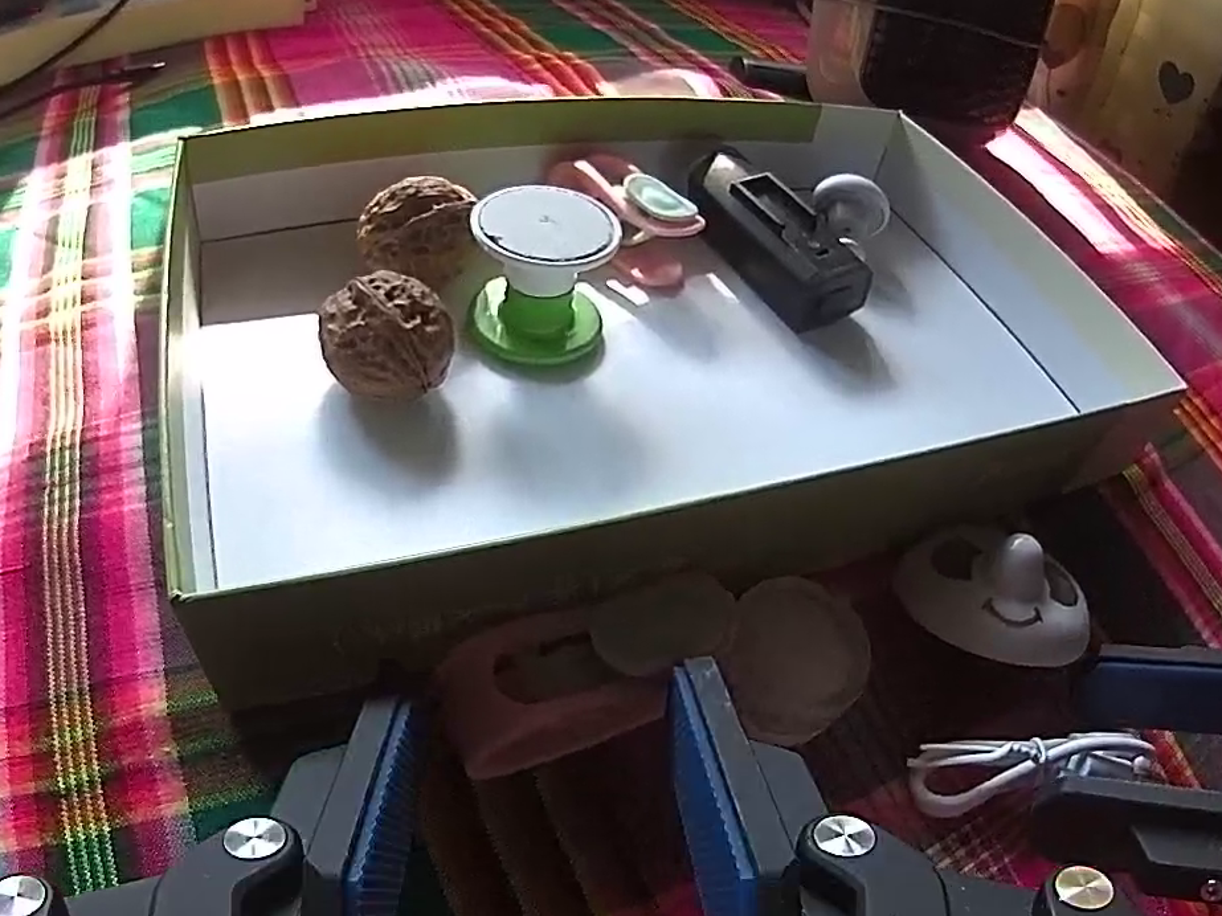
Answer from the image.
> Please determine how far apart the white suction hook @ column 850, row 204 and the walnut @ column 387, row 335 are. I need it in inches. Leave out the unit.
6.2
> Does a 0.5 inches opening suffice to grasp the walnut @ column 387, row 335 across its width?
No.
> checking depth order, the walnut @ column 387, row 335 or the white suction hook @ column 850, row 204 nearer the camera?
walnut
